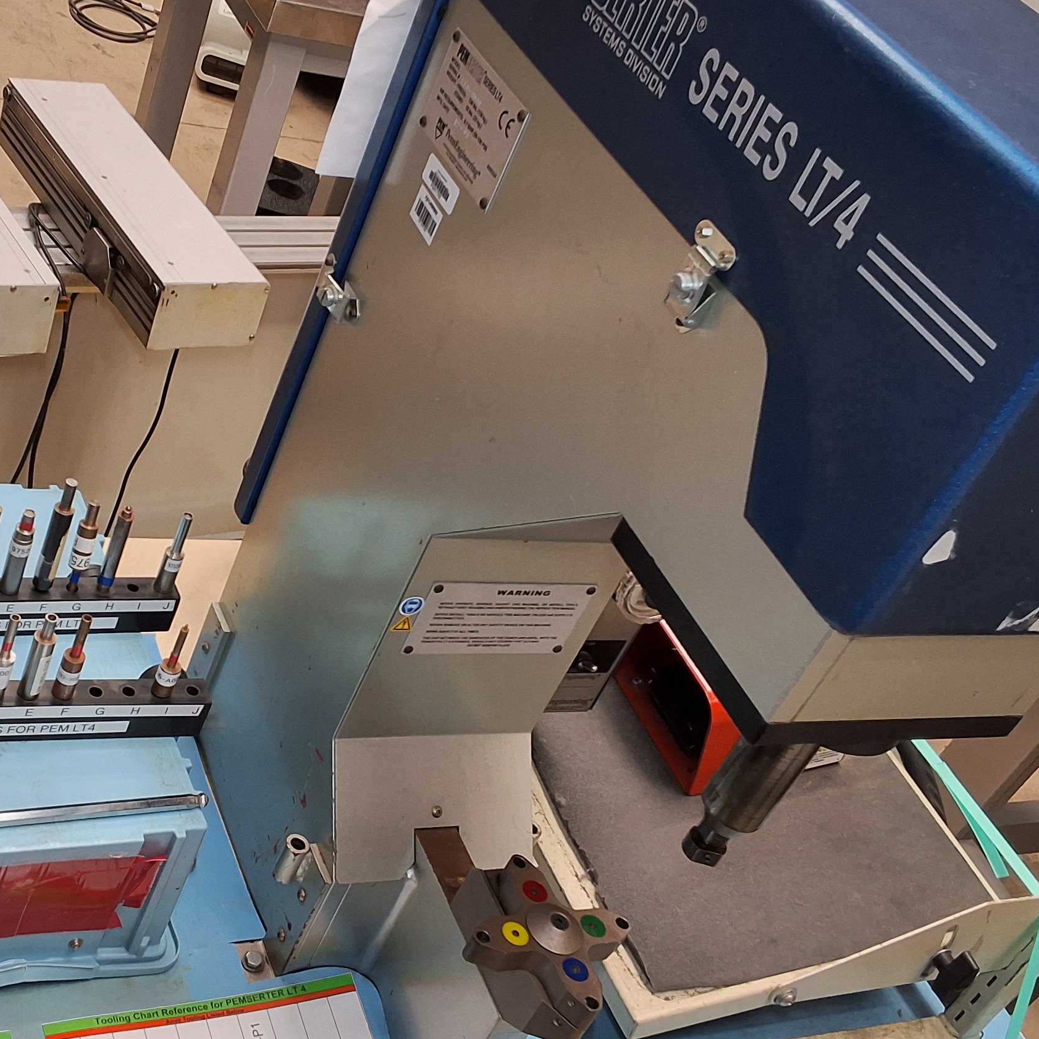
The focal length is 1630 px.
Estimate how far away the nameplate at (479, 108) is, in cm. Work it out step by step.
Opposite edges: (458, 29), (483, 208)
Real size ≈ 11.6 cm
Size in pixels = √((483 - 458)² + (208 - 29)²) = 181 px
Depth = focal length · real size / size in pixels = 1630 · 11.6 / 181 = 104.5 cm
